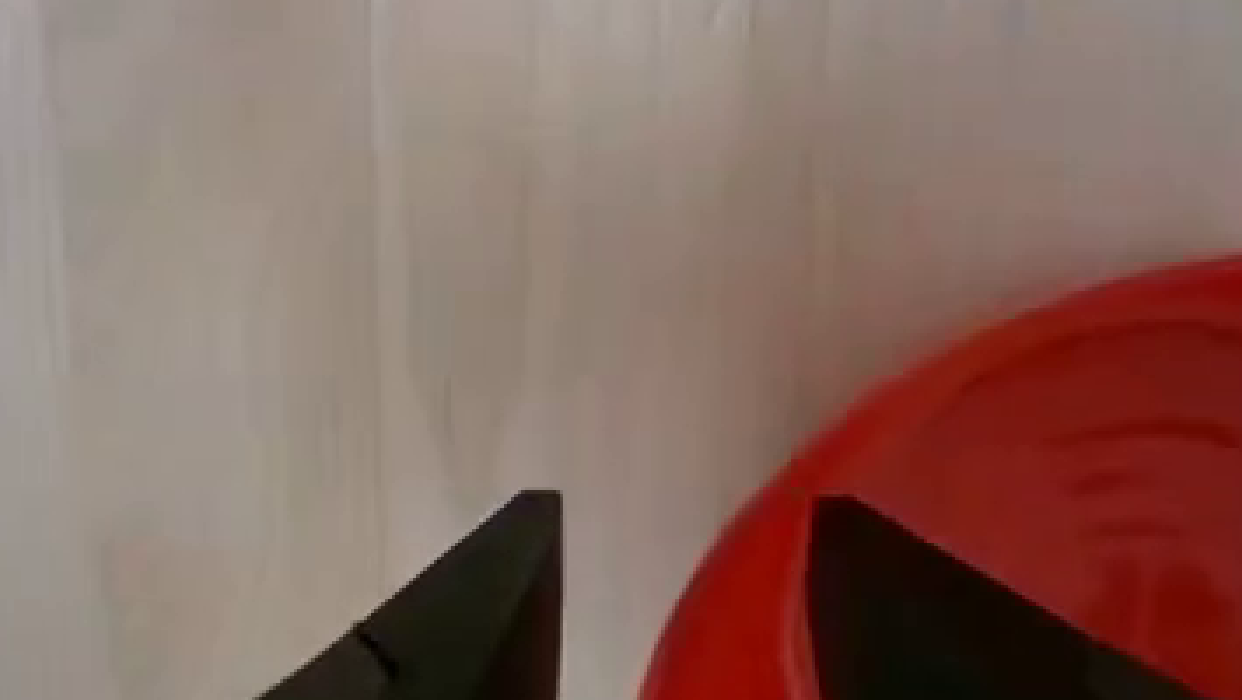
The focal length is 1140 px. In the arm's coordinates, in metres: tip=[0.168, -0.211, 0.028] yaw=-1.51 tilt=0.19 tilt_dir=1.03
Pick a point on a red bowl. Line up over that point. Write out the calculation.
Red bowl: at (1198, 575)
Spot straight below the gripper: (703, 412)
Offset right in the image ~ 0.063 m
Offset up in the image ~ -0.019 m
Image right, in the arm's axes = (cos(yaw), sin(yaw)) = (cos(-1.51), sin(-1.51)) = (0.061, -0.998)
Image up, in the arm's axes = (-sin(yaw), cos(yaw)) = (0.998, 0.061)
Move = offset right * image right + offset up * image up = 0.063 * (0.061, -0.998) + (-0.019) * (0.998, 0.061) = (-0.015, -0.064) m
Target = tip + move = (0.168, -0.211) + (-0.015, -0.064) = (0.153, -0.275) m
Distance to move = sqrt((-0.015)**2 + (-0.064)**2) = 0.066 m
Lined up before moving (within 0.02 m)? 0.066 >= 0.02, so no
